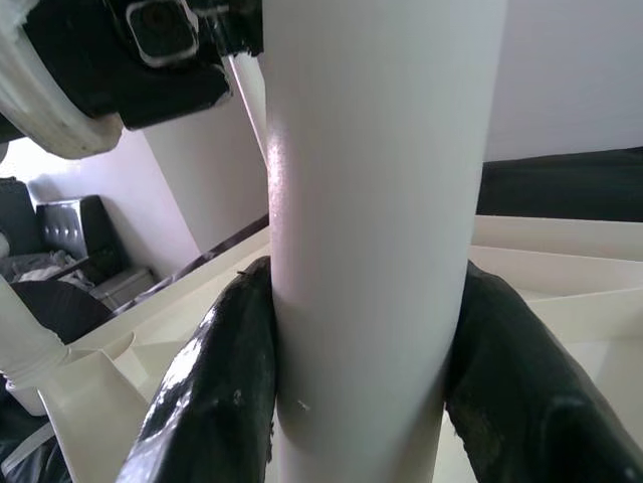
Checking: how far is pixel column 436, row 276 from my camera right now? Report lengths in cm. 6.5
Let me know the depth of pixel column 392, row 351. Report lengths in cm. 6.6
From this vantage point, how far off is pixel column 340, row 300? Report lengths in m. 0.065
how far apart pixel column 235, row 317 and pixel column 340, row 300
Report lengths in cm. 1.8
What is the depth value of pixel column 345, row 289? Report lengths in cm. 6.4
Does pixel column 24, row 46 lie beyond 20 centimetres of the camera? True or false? False.
